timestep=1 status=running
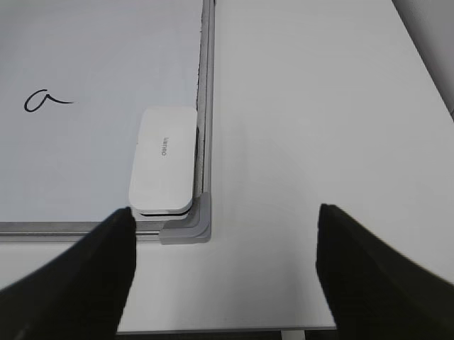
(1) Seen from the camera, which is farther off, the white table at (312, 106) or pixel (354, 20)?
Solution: pixel (354, 20)
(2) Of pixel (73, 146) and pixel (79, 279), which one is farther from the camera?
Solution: pixel (73, 146)
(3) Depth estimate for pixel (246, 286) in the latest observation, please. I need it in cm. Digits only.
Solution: 30.7
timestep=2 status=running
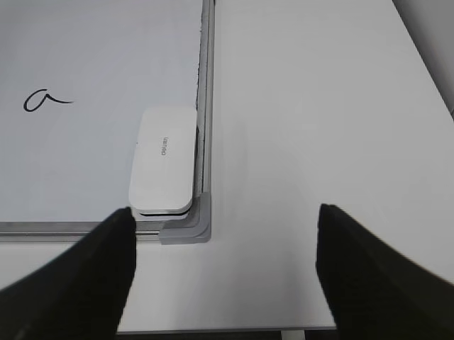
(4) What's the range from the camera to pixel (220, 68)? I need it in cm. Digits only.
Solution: 46.8
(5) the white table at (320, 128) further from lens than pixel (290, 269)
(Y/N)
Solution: Y
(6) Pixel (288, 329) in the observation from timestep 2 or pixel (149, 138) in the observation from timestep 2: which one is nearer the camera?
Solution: pixel (288, 329) in the observation from timestep 2
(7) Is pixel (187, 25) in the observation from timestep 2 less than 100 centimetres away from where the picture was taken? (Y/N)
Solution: Y
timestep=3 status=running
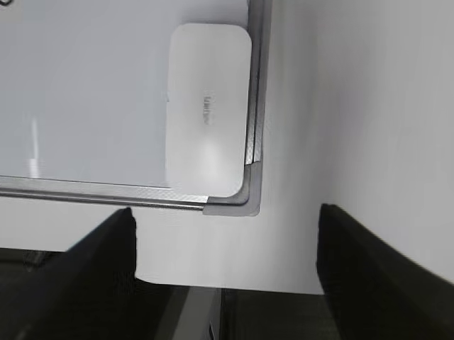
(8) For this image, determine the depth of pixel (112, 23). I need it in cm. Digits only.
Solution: 30.4
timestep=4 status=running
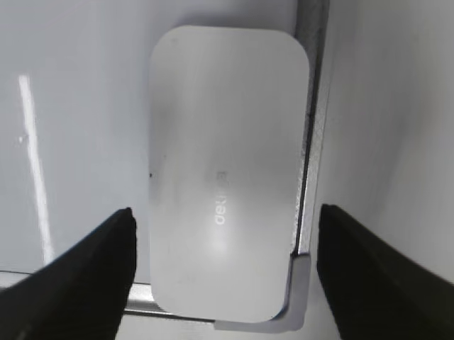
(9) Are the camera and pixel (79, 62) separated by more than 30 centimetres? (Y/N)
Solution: N
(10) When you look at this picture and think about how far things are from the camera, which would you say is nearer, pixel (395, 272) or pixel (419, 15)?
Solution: pixel (395, 272)
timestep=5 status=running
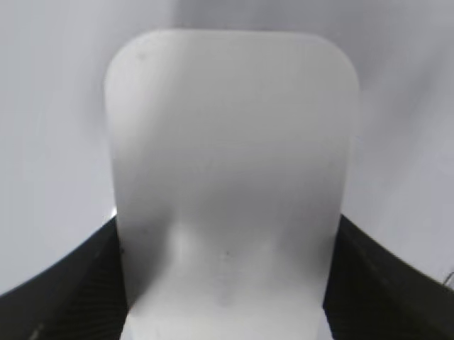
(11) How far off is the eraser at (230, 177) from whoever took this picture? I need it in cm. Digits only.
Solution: 9.7
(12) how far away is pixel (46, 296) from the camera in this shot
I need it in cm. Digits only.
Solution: 7.1
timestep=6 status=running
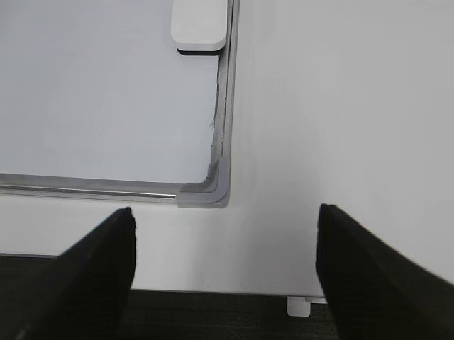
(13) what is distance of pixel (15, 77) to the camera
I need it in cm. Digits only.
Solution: 38.2
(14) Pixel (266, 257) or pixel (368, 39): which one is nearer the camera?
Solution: pixel (266, 257)
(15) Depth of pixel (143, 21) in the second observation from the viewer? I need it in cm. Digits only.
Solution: 52.4
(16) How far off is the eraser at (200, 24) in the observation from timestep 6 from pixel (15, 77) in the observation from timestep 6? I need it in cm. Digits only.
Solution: 21.0
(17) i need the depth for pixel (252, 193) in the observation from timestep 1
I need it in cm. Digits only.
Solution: 35.9
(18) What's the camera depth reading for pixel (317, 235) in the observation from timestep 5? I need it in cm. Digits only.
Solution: 10.2
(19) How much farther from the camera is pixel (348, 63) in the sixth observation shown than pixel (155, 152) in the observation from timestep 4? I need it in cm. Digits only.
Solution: 24.1
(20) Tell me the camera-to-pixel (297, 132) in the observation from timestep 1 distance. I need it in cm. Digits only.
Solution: 40.5
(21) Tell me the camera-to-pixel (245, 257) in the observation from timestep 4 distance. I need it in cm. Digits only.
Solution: 16.8
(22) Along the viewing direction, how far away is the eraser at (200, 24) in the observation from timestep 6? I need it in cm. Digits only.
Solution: 37.8
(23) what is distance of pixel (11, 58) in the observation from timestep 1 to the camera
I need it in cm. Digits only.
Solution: 48.1
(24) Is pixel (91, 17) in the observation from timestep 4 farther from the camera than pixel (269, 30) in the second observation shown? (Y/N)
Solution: N
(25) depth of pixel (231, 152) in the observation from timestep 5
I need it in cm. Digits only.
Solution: 9.5
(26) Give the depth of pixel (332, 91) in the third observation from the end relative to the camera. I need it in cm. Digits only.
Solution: 17.6
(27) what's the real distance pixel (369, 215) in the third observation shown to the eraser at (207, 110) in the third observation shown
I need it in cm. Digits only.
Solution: 16.9
